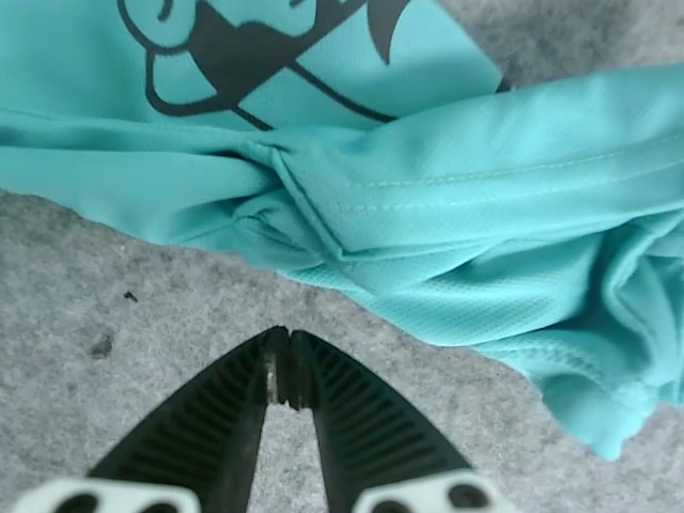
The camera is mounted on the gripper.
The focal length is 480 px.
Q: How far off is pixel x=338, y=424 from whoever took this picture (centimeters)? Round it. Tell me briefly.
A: Estimated at 9 cm.
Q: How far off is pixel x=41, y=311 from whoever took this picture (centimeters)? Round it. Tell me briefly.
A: Estimated at 16 cm.
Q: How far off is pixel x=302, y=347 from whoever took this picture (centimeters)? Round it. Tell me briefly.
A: Estimated at 12 cm.
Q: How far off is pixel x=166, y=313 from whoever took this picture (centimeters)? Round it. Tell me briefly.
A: Estimated at 17 cm.
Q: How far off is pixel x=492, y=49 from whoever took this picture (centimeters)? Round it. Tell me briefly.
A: Estimated at 16 cm.
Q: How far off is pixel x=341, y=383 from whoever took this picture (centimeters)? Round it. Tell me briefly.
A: Estimated at 11 cm.
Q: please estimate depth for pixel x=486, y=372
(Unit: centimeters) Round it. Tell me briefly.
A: About 18 cm from the camera.
